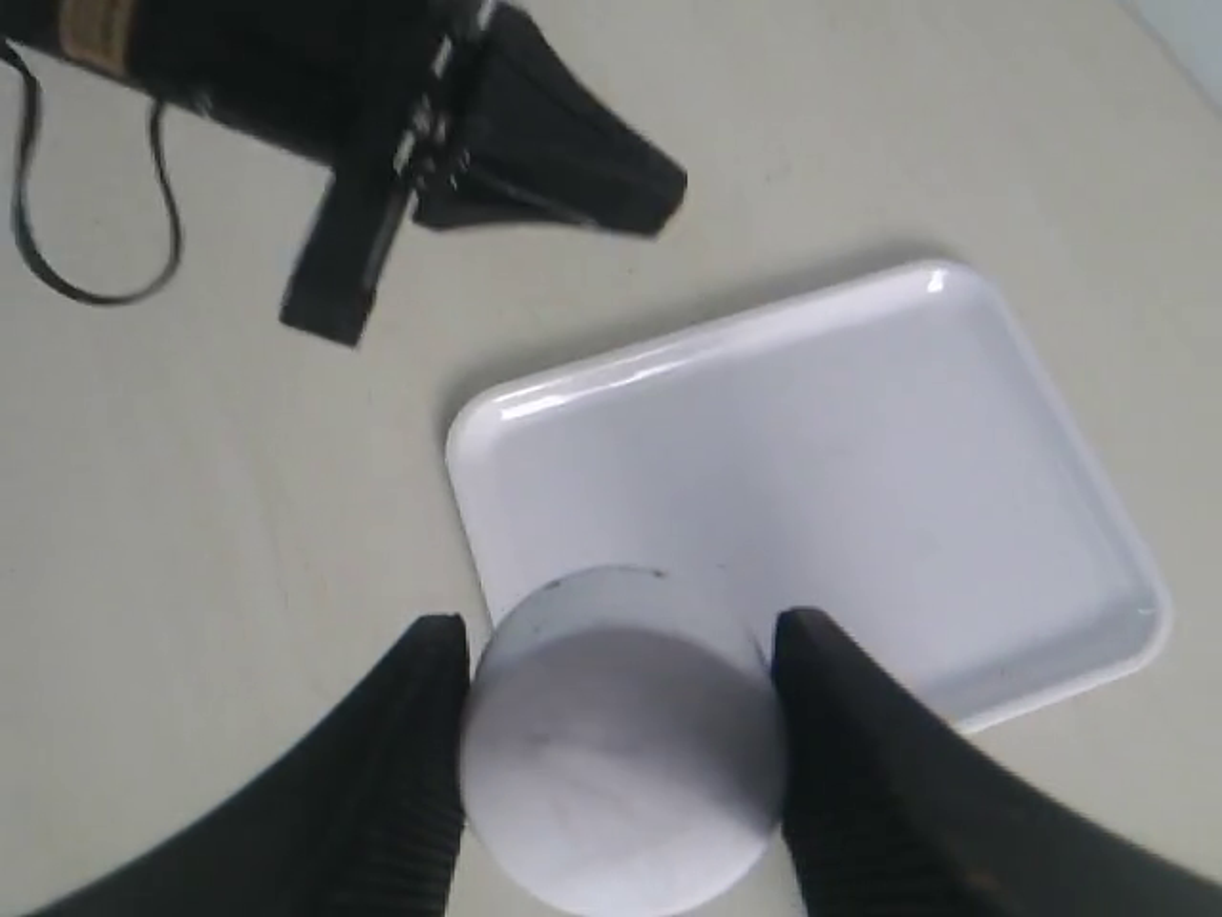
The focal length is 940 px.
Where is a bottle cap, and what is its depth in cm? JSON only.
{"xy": [621, 763], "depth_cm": 9.9}
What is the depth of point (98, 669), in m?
0.368
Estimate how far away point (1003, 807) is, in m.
0.073
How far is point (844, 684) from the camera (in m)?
0.094
